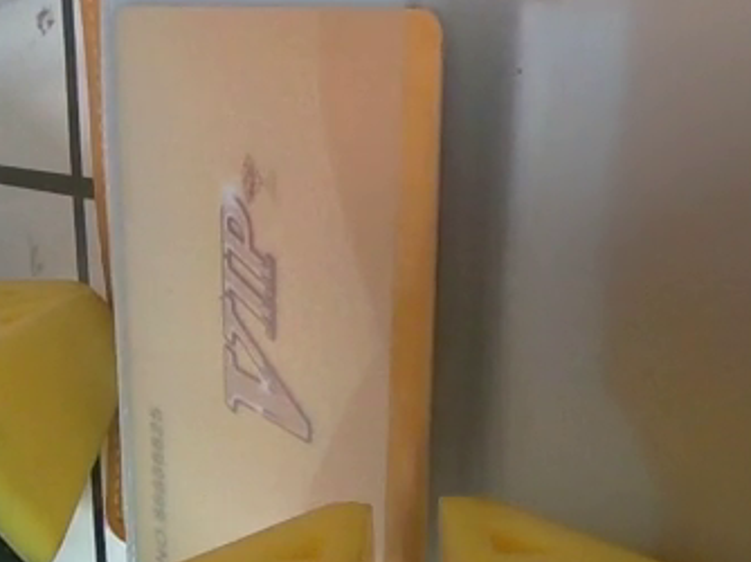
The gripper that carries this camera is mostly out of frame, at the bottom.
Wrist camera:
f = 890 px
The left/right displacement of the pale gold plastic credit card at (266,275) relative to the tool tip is 1.6 cm left.
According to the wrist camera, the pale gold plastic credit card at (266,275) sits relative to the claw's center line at 2.0 cm up.
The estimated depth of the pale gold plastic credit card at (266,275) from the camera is 10.5 cm.
